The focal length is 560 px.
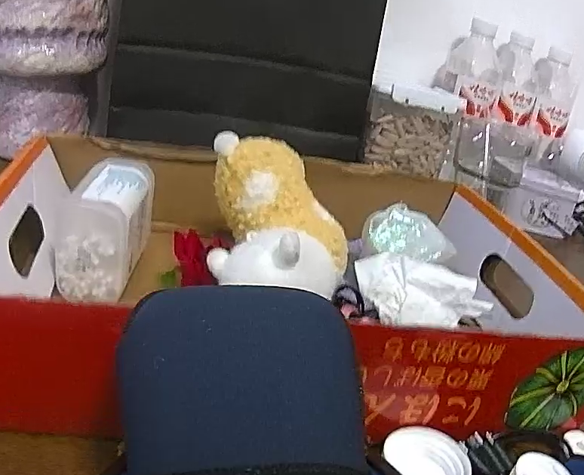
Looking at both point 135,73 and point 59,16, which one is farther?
point 135,73

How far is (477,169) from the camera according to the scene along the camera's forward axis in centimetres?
60.9

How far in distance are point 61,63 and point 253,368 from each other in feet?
1.530

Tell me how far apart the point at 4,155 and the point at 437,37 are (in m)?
0.520

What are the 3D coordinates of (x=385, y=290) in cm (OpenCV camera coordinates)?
(5.0, 2.7, 29.6)

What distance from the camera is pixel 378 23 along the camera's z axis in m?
0.529

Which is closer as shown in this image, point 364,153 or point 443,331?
point 443,331

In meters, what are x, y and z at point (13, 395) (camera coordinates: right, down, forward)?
(-0.112, 0.061, 0.200)

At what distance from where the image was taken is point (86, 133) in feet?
1.890

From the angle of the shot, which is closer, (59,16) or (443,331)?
(443,331)

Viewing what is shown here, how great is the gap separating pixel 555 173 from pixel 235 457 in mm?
718

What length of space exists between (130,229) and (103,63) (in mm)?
309

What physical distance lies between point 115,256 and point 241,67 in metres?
0.297

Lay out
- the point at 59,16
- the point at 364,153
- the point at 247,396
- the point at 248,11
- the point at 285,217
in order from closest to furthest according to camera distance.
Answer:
the point at 247,396, the point at 285,217, the point at 59,16, the point at 248,11, the point at 364,153

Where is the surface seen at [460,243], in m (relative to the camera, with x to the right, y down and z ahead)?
(0.131, 0.002, 0.427)

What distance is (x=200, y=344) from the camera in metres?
0.132

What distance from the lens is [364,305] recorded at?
309mm

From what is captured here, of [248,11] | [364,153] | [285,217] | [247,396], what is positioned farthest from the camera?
[364,153]

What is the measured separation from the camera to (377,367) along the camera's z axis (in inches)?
8.77

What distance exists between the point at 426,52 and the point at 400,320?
47.8 cm

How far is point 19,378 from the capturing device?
0.197 m

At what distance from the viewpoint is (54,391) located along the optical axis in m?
0.202

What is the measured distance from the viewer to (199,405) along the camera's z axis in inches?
4.81
